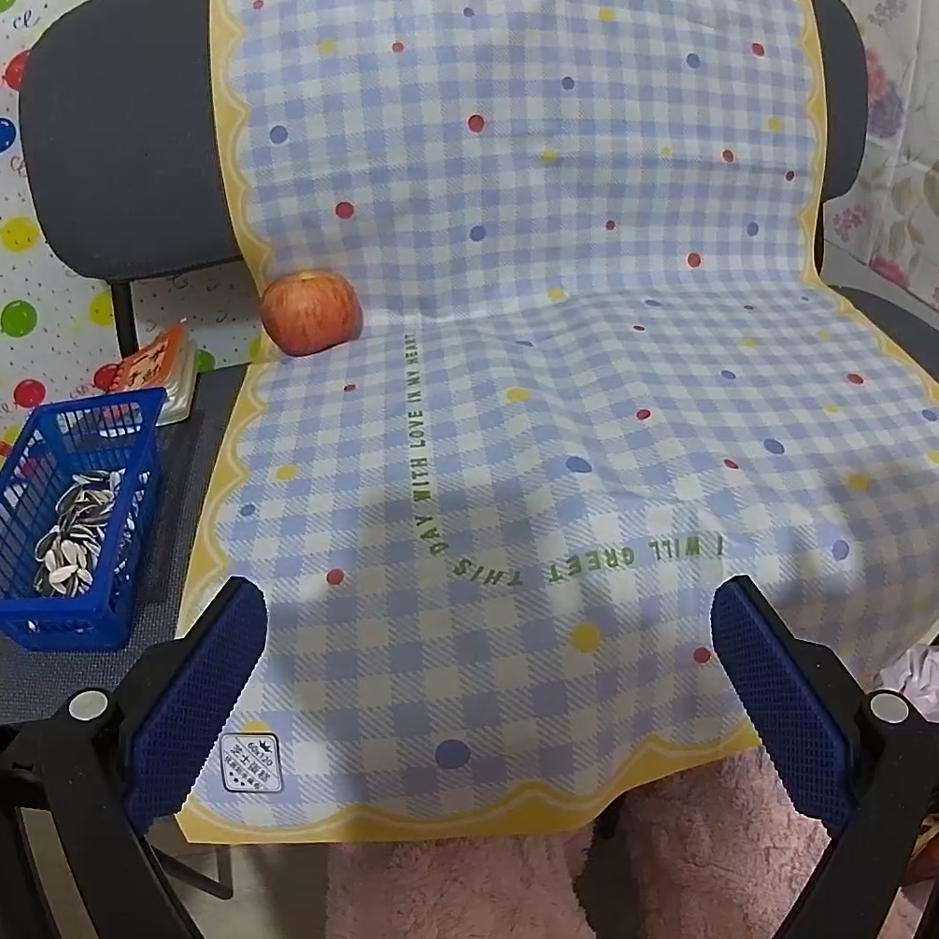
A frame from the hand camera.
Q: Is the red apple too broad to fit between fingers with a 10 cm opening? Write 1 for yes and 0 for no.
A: 0
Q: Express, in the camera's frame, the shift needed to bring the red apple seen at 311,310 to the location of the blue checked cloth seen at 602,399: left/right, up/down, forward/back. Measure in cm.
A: 21.5 to the right, then 7.4 down, then 5.8 back
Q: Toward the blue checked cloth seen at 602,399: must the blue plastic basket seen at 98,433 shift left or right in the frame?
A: right
